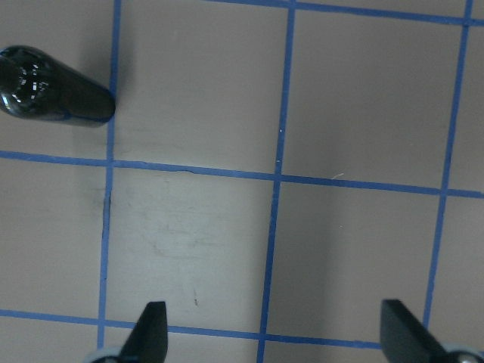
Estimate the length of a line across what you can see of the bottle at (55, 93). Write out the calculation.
Actual size ~ 6.0 cm
Edge pixels: (52, 120), (59, 62)
Apparent size = sqrt((59 - 52)**2 + (120 - 62)**2) = 58 px
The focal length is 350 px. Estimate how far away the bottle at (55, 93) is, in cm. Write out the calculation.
Depth = focal length * actual size / apparent size = 350 * 6.0 / 58 = 36.2 cm
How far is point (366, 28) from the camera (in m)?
0.49
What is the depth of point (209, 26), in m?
0.48
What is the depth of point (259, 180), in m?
0.50
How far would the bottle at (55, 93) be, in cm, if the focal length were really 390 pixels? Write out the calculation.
Depth = focal length * actual size / apparent size = 390 * 6.0 / 58 = 40.3 cm
